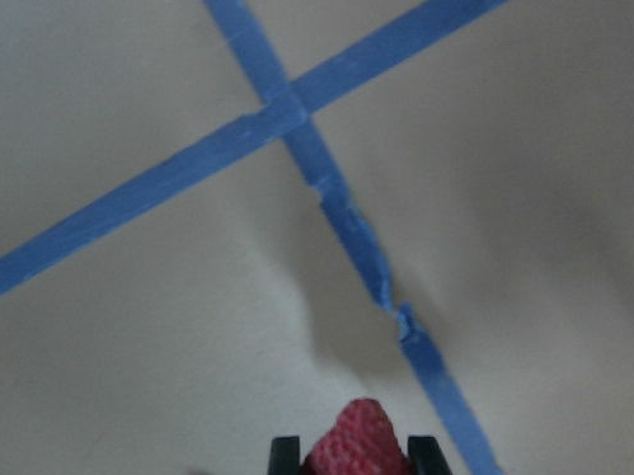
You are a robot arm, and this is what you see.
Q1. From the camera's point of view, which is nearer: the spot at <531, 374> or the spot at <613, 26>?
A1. The spot at <613, 26>

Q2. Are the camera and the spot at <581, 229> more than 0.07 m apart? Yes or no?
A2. Yes

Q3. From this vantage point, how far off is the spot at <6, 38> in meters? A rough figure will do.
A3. Approx. 0.16 m

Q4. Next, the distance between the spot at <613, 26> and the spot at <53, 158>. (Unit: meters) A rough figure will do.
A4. Approx. 0.15 m

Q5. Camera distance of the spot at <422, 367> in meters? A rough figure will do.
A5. Approx. 0.18 m

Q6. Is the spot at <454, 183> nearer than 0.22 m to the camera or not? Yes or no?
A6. Yes

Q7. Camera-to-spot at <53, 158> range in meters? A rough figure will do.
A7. Approx. 0.17 m

